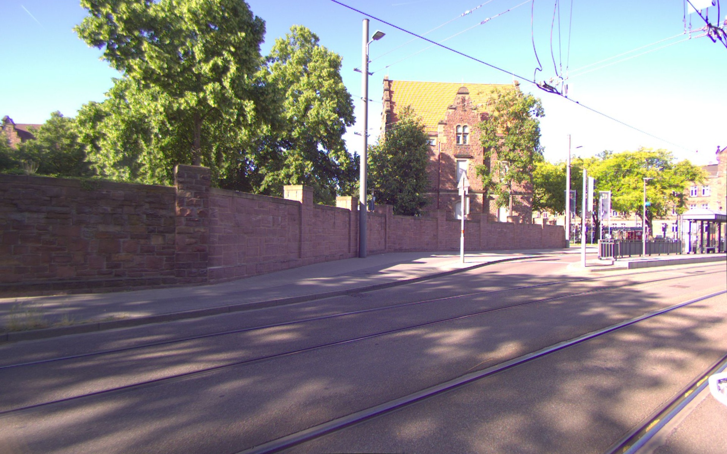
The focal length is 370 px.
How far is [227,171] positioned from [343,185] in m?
11.6

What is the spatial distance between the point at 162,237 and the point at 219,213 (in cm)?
142

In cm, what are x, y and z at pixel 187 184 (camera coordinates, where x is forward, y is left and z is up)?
(880, 422, 102)

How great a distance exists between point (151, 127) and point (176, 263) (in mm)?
8754

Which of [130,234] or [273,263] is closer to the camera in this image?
[130,234]

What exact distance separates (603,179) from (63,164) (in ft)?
273

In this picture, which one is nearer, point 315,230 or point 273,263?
point 273,263

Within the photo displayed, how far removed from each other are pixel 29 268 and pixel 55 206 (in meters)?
1.26

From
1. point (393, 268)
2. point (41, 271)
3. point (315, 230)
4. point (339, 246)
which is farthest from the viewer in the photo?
point (339, 246)

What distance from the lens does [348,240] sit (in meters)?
16.7

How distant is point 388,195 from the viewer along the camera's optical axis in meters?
26.9

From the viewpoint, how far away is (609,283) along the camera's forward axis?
36.9ft

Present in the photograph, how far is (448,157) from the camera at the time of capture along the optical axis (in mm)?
43388

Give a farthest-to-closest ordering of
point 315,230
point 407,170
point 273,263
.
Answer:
point 407,170
point 315,230
point 273,263

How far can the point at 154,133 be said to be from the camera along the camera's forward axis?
14.9 meters

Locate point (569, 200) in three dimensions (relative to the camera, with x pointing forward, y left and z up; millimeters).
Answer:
(43228, -23560, 3282)

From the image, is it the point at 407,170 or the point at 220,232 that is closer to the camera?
the point at 220,232

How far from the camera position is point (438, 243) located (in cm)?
2438

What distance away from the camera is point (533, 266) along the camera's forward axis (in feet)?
50.3

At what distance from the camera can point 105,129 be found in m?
14.7

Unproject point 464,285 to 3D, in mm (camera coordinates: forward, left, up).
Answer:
(10219, -2688, -1472)

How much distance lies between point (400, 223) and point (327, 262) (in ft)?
32.0

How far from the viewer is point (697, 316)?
676cm
